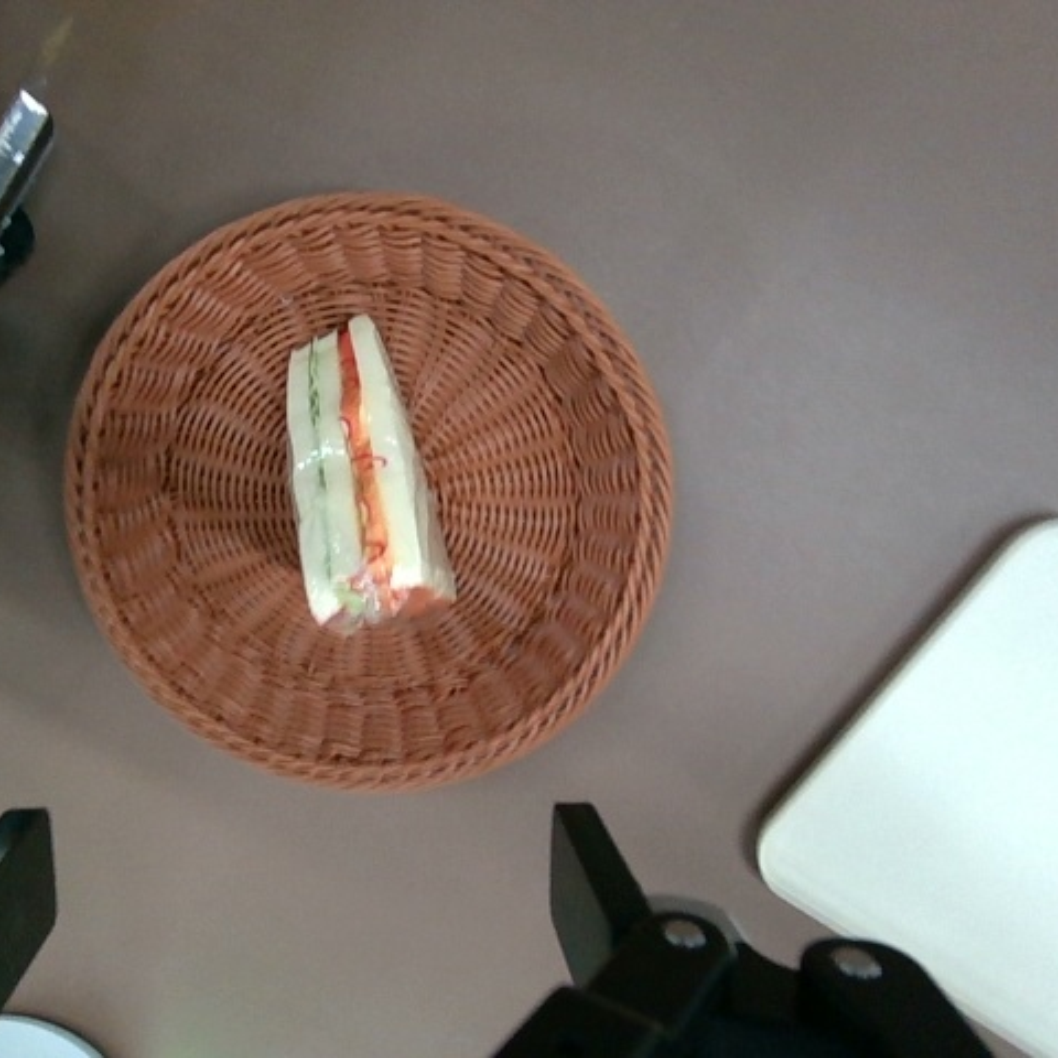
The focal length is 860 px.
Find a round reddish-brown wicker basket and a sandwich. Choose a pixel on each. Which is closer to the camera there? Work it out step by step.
Round reddish-brown wicker basket: pixel (560, 439), depth ~ 44.2 cm
Sandwich: pixel (360, 483), depth ~ 36.7 cm
Compare the depths: 36.7 < 44.2
Answer: sandwich
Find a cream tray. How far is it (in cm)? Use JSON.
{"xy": [981, 814], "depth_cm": 49.4}
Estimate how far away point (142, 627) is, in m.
0.442
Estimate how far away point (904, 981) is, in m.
0.097
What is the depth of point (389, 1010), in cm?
54.7
